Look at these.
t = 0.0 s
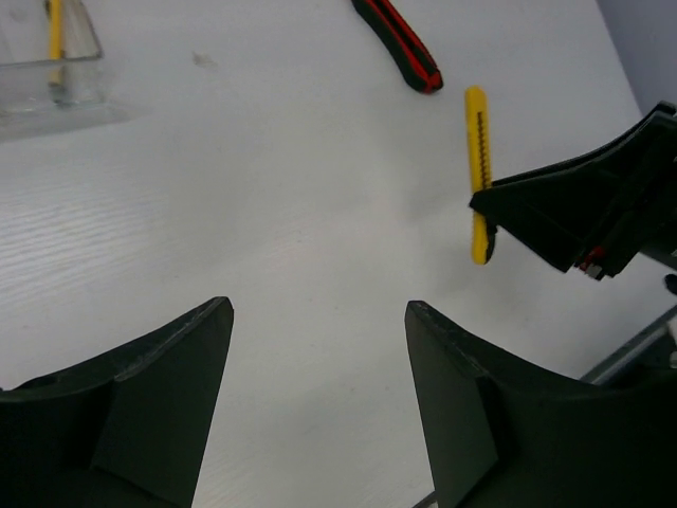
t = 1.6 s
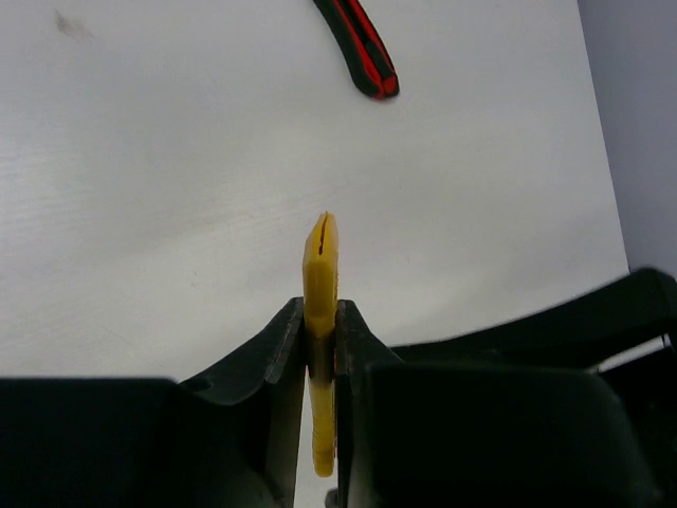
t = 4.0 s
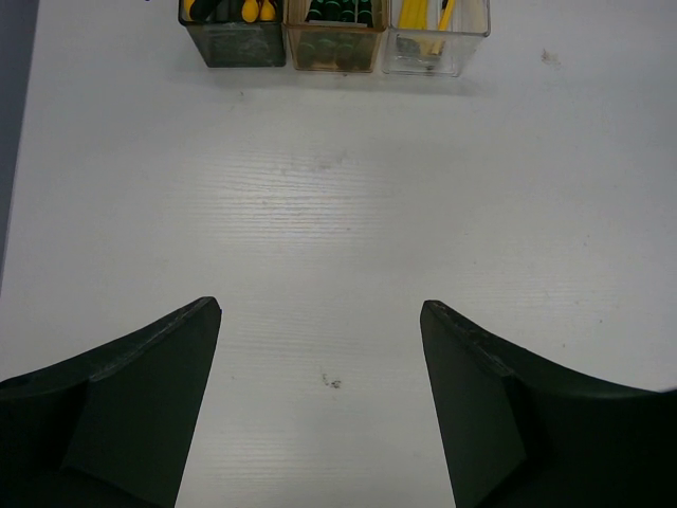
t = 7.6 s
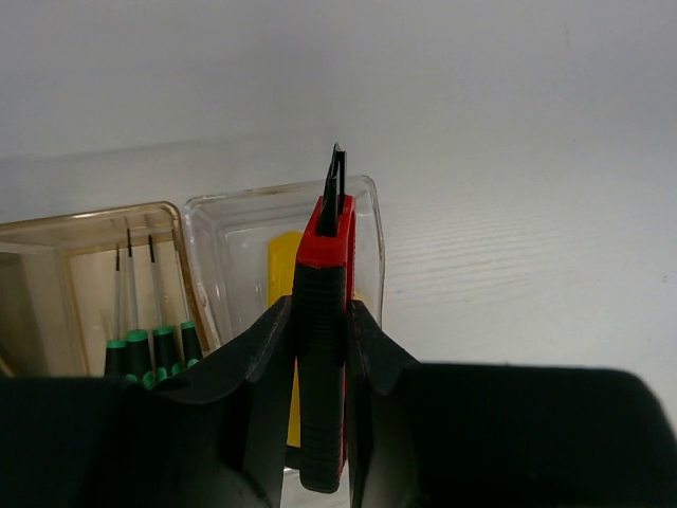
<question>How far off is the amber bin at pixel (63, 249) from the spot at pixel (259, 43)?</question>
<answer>Straight line: 152 mm.</answer>
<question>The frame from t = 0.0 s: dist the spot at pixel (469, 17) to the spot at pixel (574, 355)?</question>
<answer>422 mm or so.</answer>
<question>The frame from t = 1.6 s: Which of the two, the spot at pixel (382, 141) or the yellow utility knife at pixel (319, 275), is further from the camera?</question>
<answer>The spot at pixel (382, 141) sits farther back.</answer>
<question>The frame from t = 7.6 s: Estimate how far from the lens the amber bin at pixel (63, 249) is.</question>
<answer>That's 207 mm.</answer>
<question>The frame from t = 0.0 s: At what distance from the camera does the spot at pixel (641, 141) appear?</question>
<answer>Its depth is about 214 mm.</answer>
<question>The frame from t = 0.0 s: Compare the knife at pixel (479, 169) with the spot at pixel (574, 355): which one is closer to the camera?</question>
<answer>Going with the knife at pixel (479, 169).</answer>
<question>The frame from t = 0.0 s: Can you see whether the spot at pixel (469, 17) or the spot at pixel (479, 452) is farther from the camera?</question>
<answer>The spot at pixel (469, 17) is the farther one.</answer>
